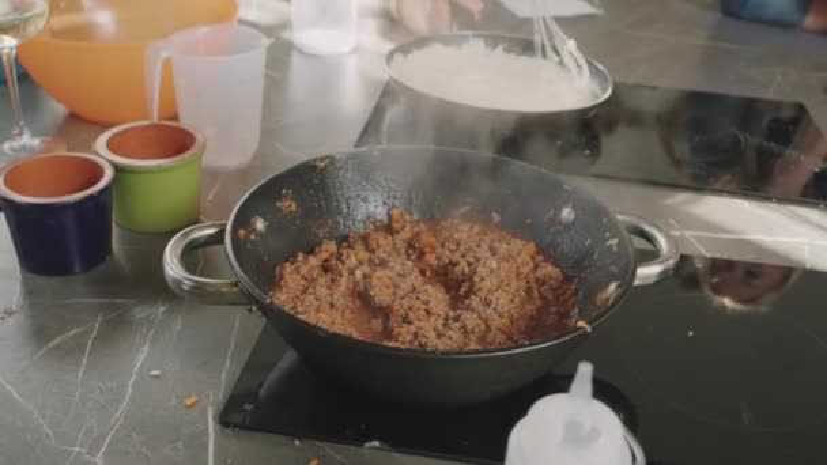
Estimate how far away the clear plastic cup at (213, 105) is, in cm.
123.5
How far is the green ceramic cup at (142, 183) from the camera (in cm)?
108.7
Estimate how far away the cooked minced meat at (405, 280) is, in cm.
92.2
